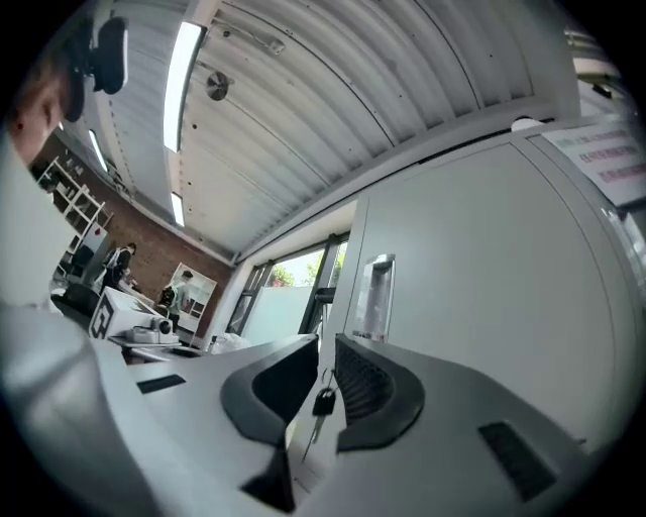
Question: distance from camera to the spot at 441,305 in centimetres? Answer in JSON.
Answer: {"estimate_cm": 10.7}

Question: Determine whether the spot at 333,195 is located at a distance greater than 87 cm from the camera. Answer in JSON.
Answer: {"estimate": true}

Question: The spot at 394,202 or the spot at 316,237: which one is nearer the camera? Answer in JSON.
Answer: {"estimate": "spot at 394,202"}

Question: Is the distance from the camera to the spot at 458,245 greater than the distance to the spot at 259,135? Answer in JSON.
Answer: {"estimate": false}

